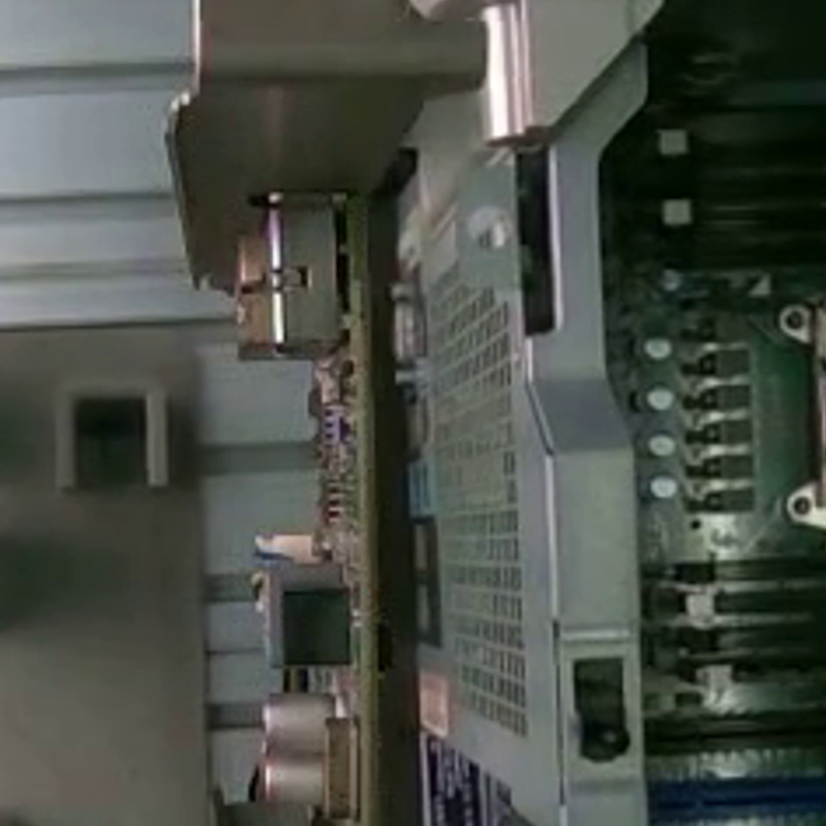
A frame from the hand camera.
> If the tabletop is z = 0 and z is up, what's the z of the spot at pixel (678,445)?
1.9 cm
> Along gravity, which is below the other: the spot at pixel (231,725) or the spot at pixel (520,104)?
the spot at pixel (231,725)
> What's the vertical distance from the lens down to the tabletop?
43.1 cm
